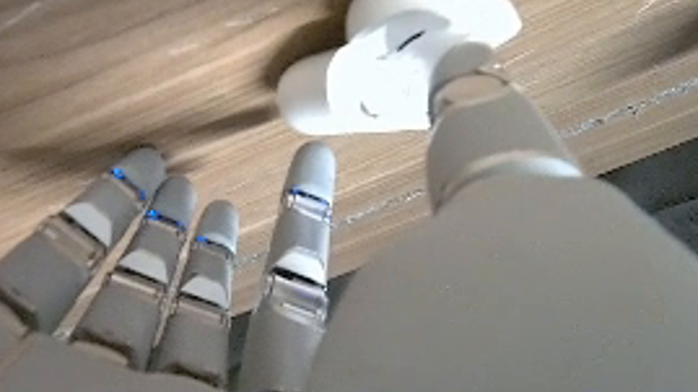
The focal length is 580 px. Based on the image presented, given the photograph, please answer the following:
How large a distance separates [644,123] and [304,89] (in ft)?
1.254

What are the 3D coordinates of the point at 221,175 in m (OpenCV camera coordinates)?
(-0.052, -0.008, 0.226)

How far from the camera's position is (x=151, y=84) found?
0.489 feet

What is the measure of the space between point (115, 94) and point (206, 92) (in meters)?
0.028

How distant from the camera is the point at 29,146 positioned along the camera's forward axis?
0.149 m

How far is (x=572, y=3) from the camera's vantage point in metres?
0.223

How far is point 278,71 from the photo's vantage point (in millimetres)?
169

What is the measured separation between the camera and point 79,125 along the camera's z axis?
0.151m

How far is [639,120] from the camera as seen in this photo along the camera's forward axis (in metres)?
0.453

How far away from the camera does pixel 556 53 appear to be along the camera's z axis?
0.262 metres

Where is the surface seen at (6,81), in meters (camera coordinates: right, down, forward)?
(-0.079, -0.025, 0.122)

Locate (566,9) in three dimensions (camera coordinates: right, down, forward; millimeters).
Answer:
(73, -60, 225)

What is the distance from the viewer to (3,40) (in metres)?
0.111

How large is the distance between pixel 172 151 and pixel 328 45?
0.213ft

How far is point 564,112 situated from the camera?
0.351 meters
